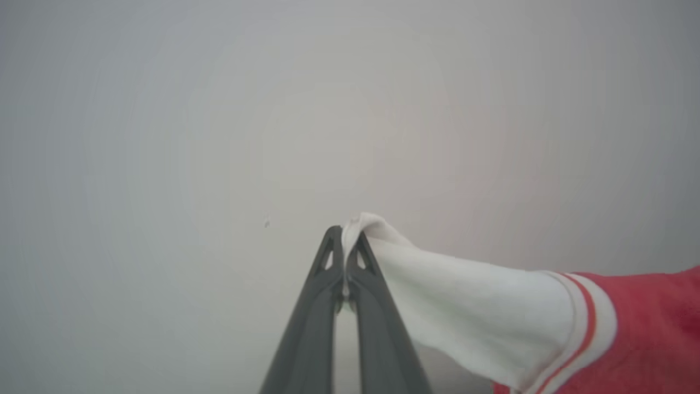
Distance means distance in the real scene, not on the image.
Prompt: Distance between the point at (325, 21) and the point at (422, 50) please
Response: About 138 millimeters

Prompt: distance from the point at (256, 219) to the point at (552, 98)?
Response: About 478 millimeters

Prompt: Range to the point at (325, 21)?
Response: About 347 millimeters

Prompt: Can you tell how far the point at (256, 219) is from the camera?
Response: About 389 millimeters

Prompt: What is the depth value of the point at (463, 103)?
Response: About 391 millimeters

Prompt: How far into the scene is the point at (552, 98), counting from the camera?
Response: About 400 millimeters

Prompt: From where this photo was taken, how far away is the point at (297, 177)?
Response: About 380 millimeters

